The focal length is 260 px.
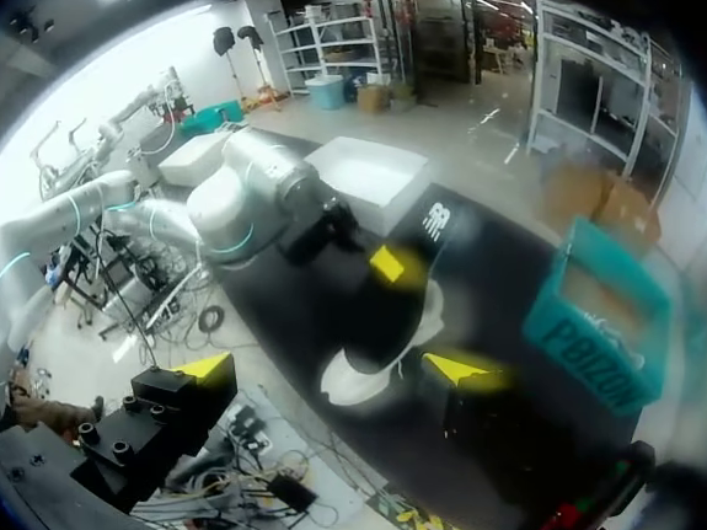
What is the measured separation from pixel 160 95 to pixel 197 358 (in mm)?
1628

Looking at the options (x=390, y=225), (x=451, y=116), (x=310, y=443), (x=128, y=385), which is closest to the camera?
(x=390, y=225)

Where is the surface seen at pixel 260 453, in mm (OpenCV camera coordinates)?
(-393, 841, 876)

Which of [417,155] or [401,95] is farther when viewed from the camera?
[401,95]

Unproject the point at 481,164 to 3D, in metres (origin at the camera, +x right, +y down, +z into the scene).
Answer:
(1.241, -0.948, 2.137)

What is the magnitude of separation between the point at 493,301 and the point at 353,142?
2.214 ft

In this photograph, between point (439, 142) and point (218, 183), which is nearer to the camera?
point (218, 183)

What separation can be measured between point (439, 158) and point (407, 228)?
1.944m

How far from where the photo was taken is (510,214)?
1.719 meters

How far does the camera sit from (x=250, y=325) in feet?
1.876

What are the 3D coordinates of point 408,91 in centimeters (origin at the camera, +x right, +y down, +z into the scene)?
(81.9, -238.3, 296.2)

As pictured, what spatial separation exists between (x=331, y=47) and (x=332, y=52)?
0.106 metres

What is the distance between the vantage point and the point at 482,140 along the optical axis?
241.3cm

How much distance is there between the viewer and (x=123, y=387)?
1.171m

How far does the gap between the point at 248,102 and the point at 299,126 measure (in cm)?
174.0

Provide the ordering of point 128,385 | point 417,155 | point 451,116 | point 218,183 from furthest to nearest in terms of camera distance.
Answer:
point 451,116, point 128,385, point 417,155, point 218,183

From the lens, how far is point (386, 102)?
3017 mm

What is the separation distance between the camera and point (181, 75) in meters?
2.568

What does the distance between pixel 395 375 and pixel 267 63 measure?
5268 mm

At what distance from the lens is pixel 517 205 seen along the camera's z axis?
5.771 feet

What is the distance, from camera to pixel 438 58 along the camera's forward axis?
3.720 metres

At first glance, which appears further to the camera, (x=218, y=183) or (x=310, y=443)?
(x=310, y=443)

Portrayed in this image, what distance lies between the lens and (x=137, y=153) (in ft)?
8.286
